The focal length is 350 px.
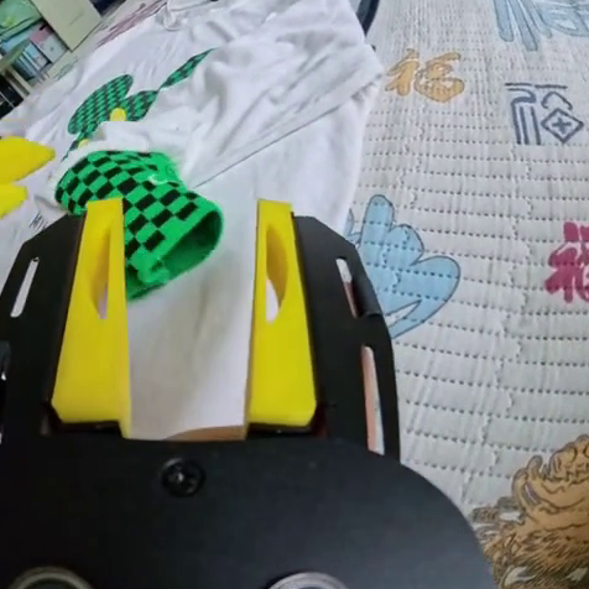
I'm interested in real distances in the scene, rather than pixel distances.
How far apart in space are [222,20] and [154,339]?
22.92 inches

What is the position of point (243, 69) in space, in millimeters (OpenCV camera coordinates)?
(-56, -301, 407)

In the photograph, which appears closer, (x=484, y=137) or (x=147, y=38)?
(x=484, y=137)

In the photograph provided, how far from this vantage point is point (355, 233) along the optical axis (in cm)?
29.5

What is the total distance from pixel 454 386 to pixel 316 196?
0.619 ft

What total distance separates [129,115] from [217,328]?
1.357 ft

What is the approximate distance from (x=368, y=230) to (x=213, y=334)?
0.497ft

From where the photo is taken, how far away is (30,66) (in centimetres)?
218.8

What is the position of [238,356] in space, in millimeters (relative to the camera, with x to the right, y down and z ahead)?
(-40, 47, 262)

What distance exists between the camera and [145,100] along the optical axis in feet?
1.506

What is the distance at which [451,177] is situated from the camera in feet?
0.947

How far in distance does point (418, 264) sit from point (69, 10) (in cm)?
402.1

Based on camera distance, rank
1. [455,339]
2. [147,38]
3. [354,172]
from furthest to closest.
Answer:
[147,38], [354,172], [455,339]

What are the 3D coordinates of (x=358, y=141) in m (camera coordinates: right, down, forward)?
(0.068, -0.144, 0.324)

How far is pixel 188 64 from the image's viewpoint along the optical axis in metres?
0.469

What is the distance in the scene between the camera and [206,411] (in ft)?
0.826

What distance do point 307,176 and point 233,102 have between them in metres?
0.167

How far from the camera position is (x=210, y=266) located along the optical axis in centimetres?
29.8

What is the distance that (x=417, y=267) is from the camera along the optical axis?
0.271 metres

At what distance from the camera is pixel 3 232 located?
0.445 m

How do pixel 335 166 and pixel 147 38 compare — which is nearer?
pixel 335 166

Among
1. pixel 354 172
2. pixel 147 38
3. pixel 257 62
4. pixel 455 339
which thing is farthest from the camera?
pixel 147 38
